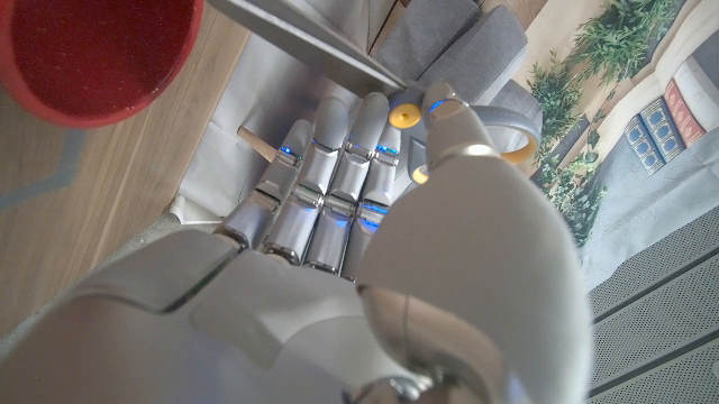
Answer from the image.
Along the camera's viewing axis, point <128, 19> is 14.1 centimeters out.
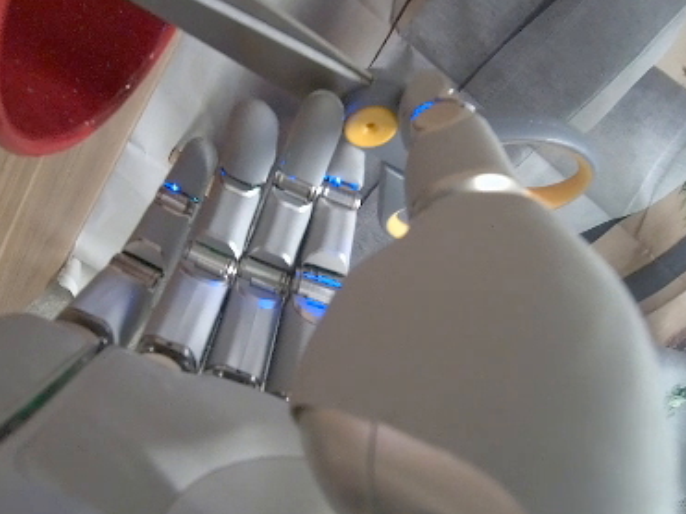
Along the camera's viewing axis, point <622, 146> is 42.1 centimeters out.
